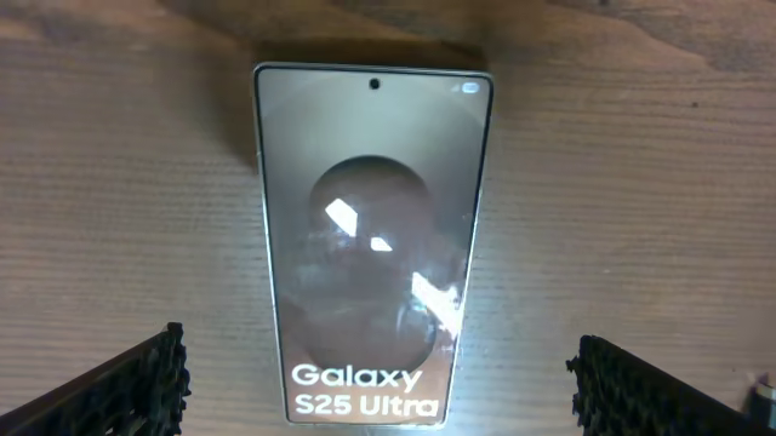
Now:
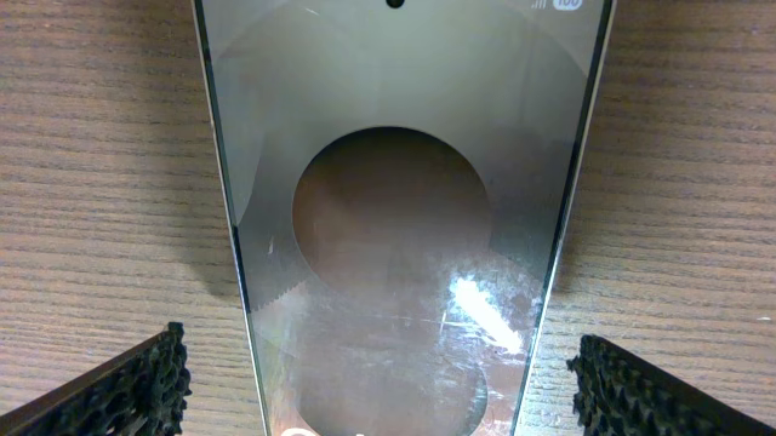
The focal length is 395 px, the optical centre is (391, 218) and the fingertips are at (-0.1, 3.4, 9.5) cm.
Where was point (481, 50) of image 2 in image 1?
[421, 112]
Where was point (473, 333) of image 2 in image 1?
[424, 285]
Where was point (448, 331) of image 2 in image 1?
[407, 284]
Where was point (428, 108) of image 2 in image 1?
[393, 144]
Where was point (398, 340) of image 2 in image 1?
[374, 292]
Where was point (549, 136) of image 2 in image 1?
[462, 160]
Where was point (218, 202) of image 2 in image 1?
[257, 204]
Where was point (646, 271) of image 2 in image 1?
[533, 244]
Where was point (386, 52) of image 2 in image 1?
[365, 112]
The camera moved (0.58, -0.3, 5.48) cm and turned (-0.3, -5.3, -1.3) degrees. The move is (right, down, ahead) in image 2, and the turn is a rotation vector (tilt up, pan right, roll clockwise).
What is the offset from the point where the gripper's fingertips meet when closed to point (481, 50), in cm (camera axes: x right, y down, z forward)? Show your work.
Match in image 1: (421, 112)
Lens distortion: small
With the camera's turn undone = (421, 112) rotated by (0.3, 5.3, 1.3) degrees = (461, 110)
Disparity in y = 110 − 50 = 60 px
Pixels from centre = 110 − 218 = -108 px
Depth = (focal length × move down − pixels from centre × move ahead) ÷ disparity = (395 × (-0.3) − (-108) × 5.48) ÷ 60 = (-118.5 − (-591.84)) ÷ 60 = 473.34 ÷ 60 = 7.9 cm
Right of the camera = (x − centre x) × depth ÷ focal length = (481 − 391) × 7.9 ÷ 395 = 1.8 cm
Down from the camera = (y − centre y) × depth ÷ focal length = (50 − 218) × 7.9 ÷ 395 = -3.4 cm
From the fingertips = (right, down, depth) − fingertips = (1.8, -3.4, 7.9) − (-0.1, 3.4, 9.5) = (1.9, -6.8, -1.6) cm
Is that point where the fingertips would close? no
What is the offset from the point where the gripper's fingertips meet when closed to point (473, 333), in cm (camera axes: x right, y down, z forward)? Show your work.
Match in image 1: (424, 285)
Lens distortion: small
With the camera's turn undone = (424, 285) rotated by (0.3, 5.3, 1.3) degrees = (460, 285)
Disparity in y = 285 − 333 = -48 px
Pixels from centre = 285 − 218 = 67 px
Depth = (focal length × move down − pixels from centre × move ahead) ÷ disparity = (395 × (-0.3) − 67 × 5.48) ÷ (-48) = (-118.5 − 367.16) ÷ (-48) = -485.66 ÷ (-48) = 10.1 cm
Right of the camera = (x − centre x) × depth ÷ focal length = (473 − 391) × 10.1 ÷ 395 = 2.1 cm
Down from the camera = (y − centre y) × depth ÷ focal length = (333 − 218) × 10.1 ÷ 395 = 2.9 cm
From the fingertips = (right, down, depth) − fingertips = (2.1, 2.9, 10.1) − (-0.1, 3.4, 9.5) = (2.2, -0.5, 0.6) cm
Is that point where the fingertips would close? maybe
